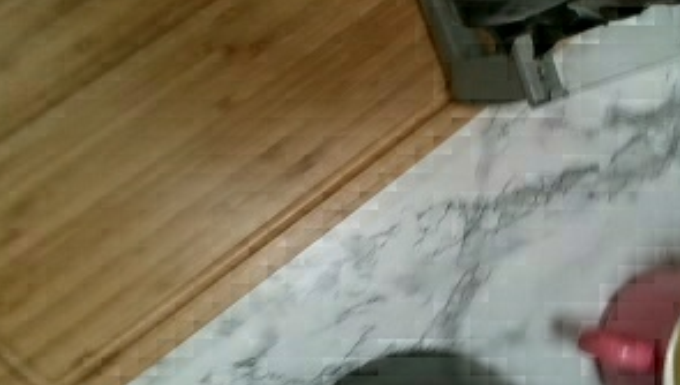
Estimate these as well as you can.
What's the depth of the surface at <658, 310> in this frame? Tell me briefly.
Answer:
Roughly 37.1 cm from the viewpoint.
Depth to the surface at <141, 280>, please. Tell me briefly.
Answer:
Around 38.0 cm.
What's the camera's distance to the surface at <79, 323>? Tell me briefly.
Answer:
The camera is 37.8 cm from the surface at <79, 323>.
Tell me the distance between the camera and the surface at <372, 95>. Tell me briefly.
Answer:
About 39.3 cm.
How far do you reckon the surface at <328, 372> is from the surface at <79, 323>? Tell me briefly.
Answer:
The distance is about 13.3 cm.
